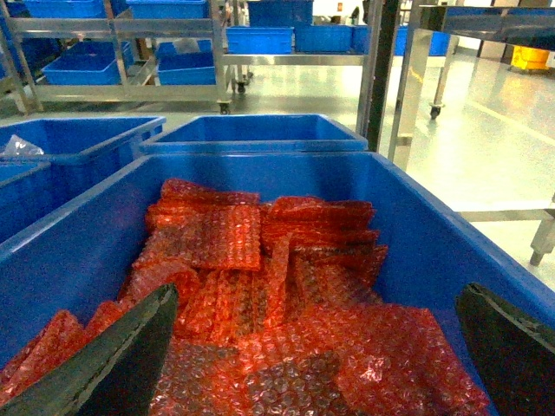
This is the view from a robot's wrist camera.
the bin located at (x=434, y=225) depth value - 306 mm
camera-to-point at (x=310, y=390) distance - 222 mm
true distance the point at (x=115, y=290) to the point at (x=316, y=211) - 246 mm
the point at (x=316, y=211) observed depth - 438 mm
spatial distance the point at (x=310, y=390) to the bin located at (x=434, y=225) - 177 mm
